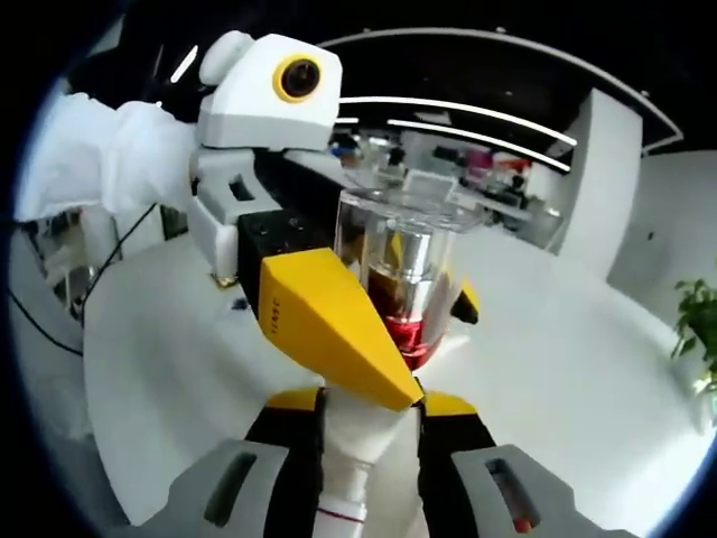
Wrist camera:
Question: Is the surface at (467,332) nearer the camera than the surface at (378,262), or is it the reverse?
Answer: the surface at (378,262)

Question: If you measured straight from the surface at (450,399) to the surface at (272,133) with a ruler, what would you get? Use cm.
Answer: 15.3 cm

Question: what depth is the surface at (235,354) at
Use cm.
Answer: 19.5 cm

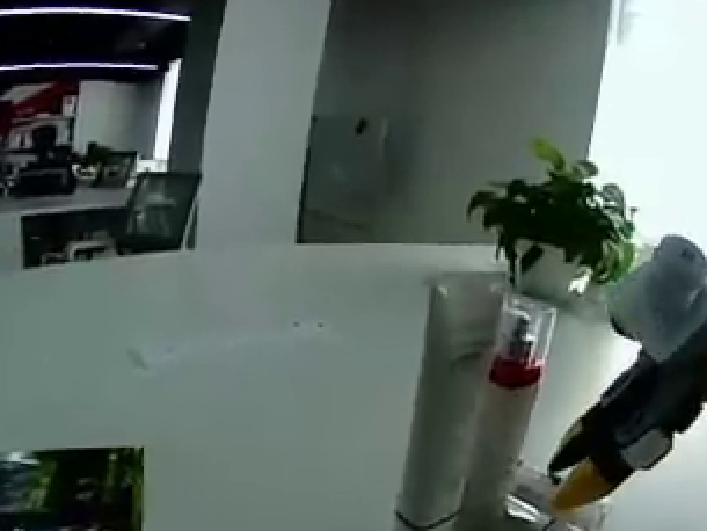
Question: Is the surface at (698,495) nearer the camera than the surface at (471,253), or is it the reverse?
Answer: the surface at (698,495)

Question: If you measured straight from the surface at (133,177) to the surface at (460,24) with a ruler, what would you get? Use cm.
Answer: 265.9 cm

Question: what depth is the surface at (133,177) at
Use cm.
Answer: 361.9 cm

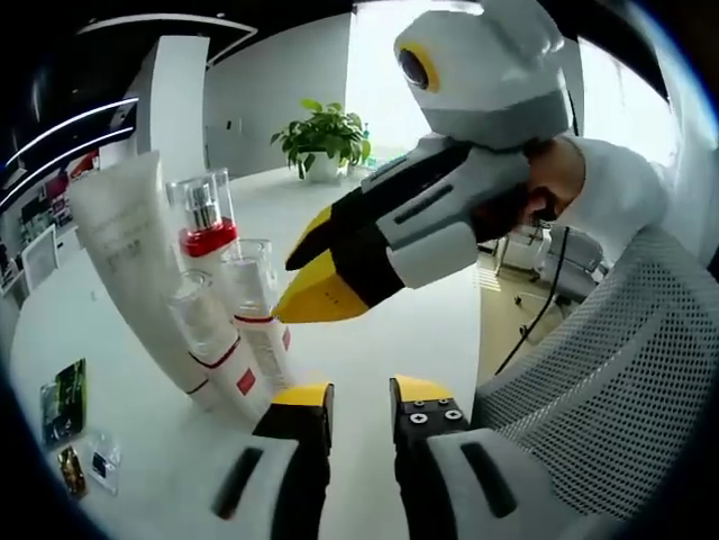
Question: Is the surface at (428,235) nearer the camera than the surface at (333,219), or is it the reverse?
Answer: the surface at (428,235)

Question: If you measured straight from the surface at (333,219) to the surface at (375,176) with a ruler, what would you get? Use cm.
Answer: 3.9 cm

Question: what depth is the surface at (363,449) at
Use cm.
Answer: 13.2 cm

